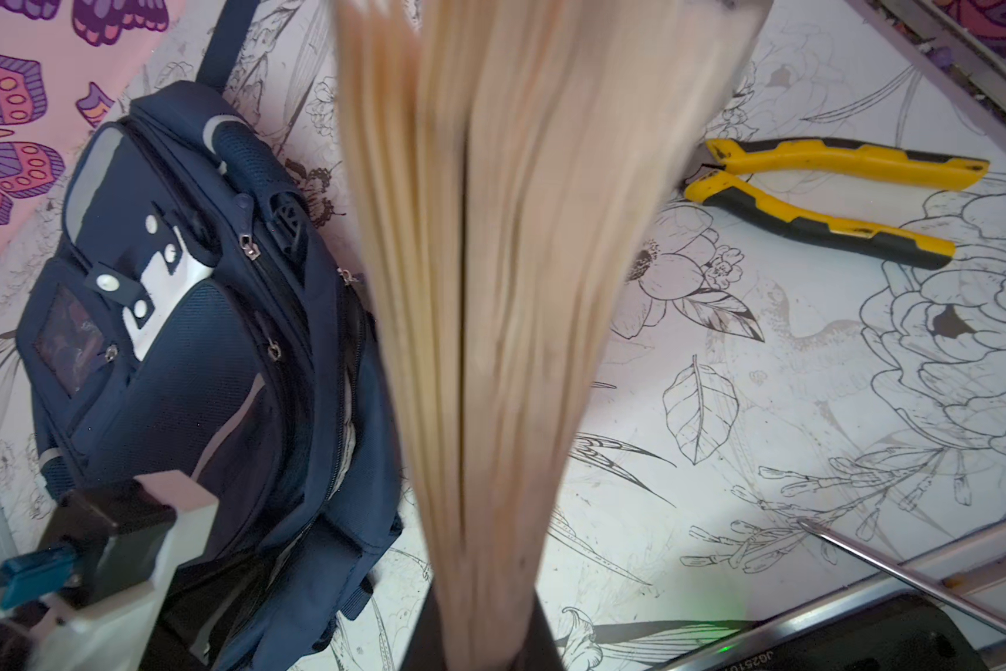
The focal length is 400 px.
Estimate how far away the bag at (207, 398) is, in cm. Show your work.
Real size ≈ 43.4 cm
Endpoints: (107, 124), (301, 655)
Size in the image = √((301 − 107)² + (655 − 124)²) = 565 px
Depth = focal length × real size / size in the image = 400 × 43.4 / 565 = 30.7 cm
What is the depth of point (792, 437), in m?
0.22
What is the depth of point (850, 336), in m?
0.21
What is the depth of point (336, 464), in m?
0.25
